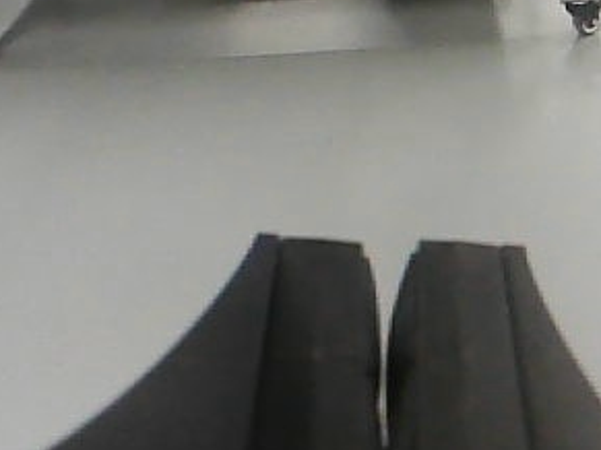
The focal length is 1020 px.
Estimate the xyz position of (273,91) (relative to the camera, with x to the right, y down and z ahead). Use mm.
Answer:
(-56, -285, 2169)

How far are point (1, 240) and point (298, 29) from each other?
3.154 feet

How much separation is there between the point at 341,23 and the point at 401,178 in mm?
739

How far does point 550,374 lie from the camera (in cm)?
10.0

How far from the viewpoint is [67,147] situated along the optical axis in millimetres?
2041

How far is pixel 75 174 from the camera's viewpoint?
195.3cm

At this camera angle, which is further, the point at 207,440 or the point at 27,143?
the point at 27,143

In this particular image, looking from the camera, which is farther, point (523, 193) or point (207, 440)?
point (523, 193)

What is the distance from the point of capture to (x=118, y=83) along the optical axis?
2.273 metres

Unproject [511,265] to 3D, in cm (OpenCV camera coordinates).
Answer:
(2.4, 0.5, 11.6)

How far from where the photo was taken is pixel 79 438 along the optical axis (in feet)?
0.294

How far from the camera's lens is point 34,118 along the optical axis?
2158 mm

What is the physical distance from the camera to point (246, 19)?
8.237 feet

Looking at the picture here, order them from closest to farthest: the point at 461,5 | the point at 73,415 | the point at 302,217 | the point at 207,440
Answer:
the point at 207,440 → the point at 73,415 → the point at 302,217 → the point at 461,5

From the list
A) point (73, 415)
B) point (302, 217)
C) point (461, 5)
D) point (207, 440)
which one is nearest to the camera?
point (207, 440)

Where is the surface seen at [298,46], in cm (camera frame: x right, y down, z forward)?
(-0.4, -41.7, 235.3)

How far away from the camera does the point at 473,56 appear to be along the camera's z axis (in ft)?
7.324

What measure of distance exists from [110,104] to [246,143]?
36.9cm

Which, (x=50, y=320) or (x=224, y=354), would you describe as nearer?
(x=224, y=354)

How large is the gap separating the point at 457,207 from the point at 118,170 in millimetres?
652

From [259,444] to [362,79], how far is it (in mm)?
2123

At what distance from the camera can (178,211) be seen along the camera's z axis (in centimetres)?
181.6

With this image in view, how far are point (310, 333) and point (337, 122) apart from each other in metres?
1.940
